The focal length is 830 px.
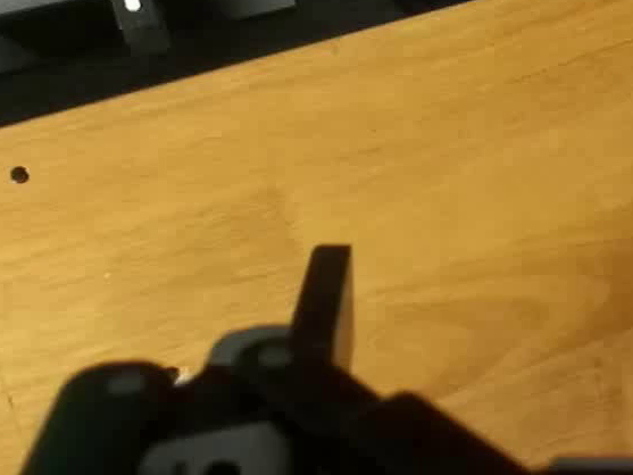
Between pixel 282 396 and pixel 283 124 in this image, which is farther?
pixel 283 124

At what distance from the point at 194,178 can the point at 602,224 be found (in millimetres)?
242

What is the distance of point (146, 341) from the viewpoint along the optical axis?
468 millimetres

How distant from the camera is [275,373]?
114mm

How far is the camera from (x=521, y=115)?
47.8cm

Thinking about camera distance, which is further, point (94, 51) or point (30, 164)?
point (94, 51)

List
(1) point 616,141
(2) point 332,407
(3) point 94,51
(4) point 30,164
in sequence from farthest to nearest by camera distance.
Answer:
(3) point 94,51
(1) point 616,141
(4) point 30,164
(2) point 332,407

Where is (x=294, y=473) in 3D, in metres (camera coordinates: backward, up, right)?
(-0.115, -0.031, -0.003)

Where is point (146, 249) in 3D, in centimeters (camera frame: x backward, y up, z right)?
(-46.2, -0.6, -9.0)

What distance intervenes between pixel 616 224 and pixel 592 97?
0.260ft

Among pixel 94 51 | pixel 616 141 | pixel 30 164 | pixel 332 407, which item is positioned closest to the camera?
pixel 332 407

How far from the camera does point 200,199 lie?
1.516ft

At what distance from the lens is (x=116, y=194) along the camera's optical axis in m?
0.457

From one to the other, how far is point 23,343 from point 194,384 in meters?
0.365

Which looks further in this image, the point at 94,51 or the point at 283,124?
the point at 94,51

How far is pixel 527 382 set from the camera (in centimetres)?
49.8

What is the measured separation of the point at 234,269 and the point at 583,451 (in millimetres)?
241

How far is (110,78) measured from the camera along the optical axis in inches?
46.93

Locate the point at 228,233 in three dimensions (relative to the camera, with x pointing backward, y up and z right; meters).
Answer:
(-0.466, 0.003, -0.047)

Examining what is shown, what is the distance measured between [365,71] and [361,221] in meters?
0.085

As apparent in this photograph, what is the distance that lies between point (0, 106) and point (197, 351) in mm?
837

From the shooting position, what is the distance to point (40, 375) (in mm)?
464

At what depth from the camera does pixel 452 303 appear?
19.16 inches
